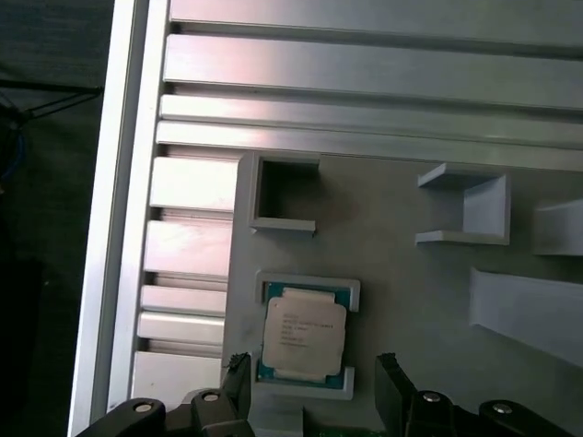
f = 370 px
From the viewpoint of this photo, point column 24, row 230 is 108.0 cm away.
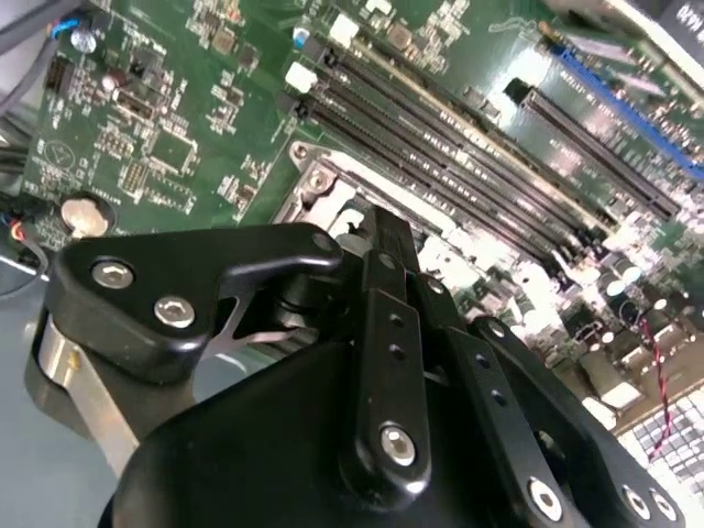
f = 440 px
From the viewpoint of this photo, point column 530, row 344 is 23.9 cm away.
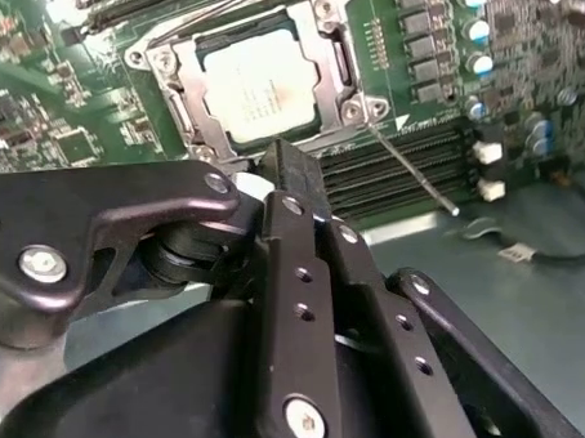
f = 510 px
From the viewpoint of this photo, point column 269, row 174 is 14.5 cm away.
